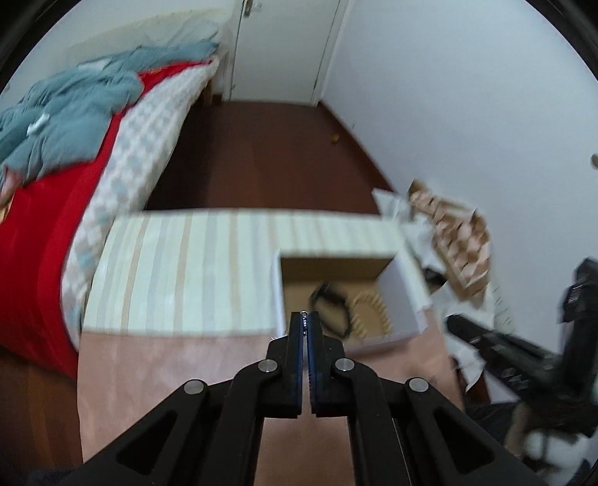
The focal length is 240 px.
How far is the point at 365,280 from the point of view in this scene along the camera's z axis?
1.203 feet

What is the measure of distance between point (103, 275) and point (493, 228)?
1.091 m

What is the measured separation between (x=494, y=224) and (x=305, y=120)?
1.644 m

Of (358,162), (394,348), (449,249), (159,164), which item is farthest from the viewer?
(358,162)

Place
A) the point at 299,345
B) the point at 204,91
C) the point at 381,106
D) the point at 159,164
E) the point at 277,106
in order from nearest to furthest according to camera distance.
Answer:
1. the point at 299,345
2. the point at 159,164
3. the point at 381,106
4. the point at 204,91
5. the point at 277,106

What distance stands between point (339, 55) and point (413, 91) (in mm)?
1089

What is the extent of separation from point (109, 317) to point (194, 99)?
1.051 metres

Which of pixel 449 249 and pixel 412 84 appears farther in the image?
pixel 412 84

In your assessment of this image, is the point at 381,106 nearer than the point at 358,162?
Yes

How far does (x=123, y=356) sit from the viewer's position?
218mm

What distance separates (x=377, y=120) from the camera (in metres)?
1.301

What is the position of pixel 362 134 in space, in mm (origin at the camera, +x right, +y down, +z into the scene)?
(441, -760, 1496)

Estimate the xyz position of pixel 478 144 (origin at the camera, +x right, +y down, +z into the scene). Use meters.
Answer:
(0.686, -0.391, 0.663)

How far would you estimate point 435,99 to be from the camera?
81.7 cm

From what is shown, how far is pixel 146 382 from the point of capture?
0.208 metres

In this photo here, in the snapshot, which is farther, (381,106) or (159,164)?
(381,106)

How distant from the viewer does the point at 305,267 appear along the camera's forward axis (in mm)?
316

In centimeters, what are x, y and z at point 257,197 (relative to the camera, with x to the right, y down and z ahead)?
(-19.5, -21.4, 109.9)

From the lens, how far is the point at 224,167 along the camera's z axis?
1200 mm

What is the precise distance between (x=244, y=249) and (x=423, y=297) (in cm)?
31.9

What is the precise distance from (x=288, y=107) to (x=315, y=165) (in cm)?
99.8

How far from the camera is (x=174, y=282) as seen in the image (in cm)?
30.2

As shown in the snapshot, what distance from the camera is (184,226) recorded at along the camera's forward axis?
366 mm
